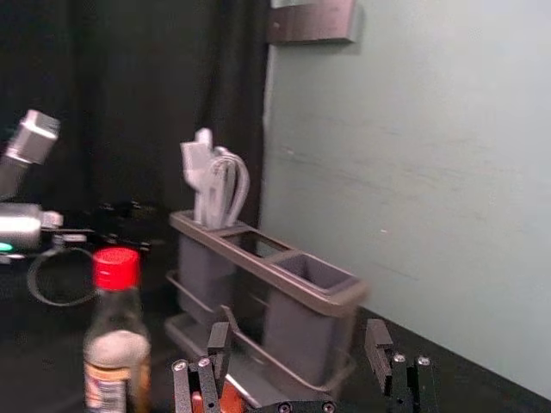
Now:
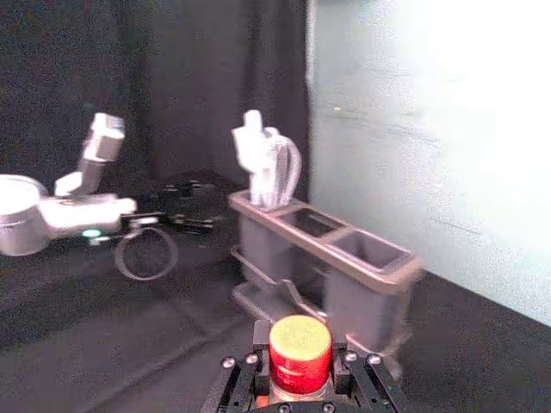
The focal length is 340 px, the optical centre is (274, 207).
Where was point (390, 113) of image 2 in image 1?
[340, 159]
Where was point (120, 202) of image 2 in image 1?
[42, 215]
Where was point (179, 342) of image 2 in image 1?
hidden
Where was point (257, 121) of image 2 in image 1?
[209, 139]
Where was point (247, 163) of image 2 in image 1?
[194, 179]
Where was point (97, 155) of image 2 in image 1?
[23, 154]
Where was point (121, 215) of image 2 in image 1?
[42, 228]
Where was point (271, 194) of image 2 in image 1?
[216, 215]
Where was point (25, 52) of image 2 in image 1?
out of view
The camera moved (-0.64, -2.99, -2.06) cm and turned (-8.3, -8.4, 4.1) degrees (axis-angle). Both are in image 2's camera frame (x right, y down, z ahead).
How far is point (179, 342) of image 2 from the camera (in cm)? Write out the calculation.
Same point in image 1: hidden, so can't triangulate
Depth ≈ 41.9 cm
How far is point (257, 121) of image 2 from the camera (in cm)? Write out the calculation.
Same point in image 1: (209, 139)
Lens distortion: small
Corrected for the turn = (209, 139) rotated by (8.3, 8.4, -4.1) degrees = (252, 91)
Parallax in y = 91 - 121 = -30 px
Pixels from centre = 91 - 207 = -116 px
Depth = (focal length × move down - pixels from centre × move ahead) / parallax = (340 × (-2.99) - (-116) × (-2.06)) / (-30) = (-1016.6 - 238.96) / (-30) = -1255.56 / (-30) = 41.9 cm
